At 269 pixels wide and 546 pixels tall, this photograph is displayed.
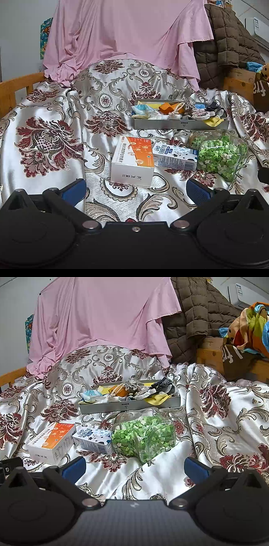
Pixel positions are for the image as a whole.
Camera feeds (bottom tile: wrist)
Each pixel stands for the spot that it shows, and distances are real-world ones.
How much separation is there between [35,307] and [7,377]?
0.86 meters

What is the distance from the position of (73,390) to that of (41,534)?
714 mm

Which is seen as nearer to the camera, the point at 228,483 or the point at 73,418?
the point at 228,483

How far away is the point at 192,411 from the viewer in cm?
39.4

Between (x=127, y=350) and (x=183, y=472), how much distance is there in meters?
0.81

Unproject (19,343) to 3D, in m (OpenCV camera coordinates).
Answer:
(-1.107, -0.676, 1.069)

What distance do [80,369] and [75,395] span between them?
0.16 m

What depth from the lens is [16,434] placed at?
0.32 m

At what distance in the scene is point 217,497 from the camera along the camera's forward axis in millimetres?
51

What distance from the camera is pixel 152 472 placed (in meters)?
0.25

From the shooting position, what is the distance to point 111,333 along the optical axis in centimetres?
108.7

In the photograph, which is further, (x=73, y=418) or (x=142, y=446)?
(x=73, y=418)

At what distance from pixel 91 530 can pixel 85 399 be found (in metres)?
0.55

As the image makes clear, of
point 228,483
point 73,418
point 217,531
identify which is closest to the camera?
point 217,531

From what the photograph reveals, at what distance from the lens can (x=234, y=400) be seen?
0.35 m

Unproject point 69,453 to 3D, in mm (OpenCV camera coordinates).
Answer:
(-152, 96, 328)

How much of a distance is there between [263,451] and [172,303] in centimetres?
93.2

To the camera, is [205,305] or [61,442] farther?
[205,305]

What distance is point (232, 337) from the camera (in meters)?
0.45

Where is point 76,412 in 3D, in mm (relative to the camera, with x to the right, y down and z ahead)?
(-220, 1, 560)

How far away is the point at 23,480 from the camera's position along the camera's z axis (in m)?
0.06

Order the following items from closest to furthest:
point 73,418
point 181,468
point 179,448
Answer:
1. point 181,468
2. point 179,448
3. point 73,418

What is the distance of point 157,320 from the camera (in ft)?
2.79
